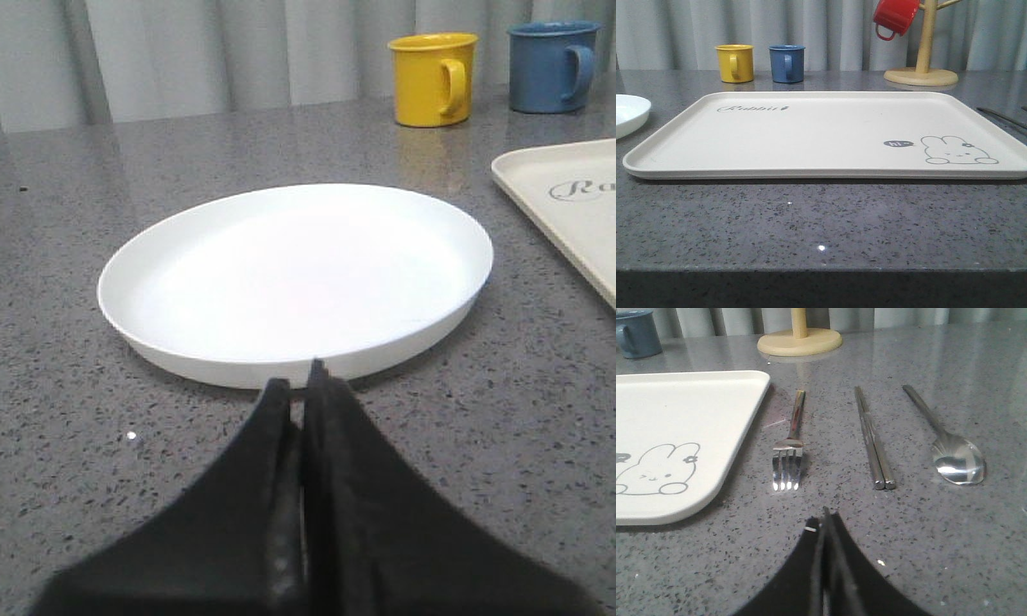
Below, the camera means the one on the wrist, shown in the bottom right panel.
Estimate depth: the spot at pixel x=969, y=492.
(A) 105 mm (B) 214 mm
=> B
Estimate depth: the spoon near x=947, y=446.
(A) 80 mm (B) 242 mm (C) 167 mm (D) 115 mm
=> B
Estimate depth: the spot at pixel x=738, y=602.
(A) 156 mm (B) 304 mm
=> A
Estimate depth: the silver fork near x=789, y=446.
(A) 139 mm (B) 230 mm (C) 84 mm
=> B
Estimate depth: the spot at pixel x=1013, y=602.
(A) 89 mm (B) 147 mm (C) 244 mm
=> B
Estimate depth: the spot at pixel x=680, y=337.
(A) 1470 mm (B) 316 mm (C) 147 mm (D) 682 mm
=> D
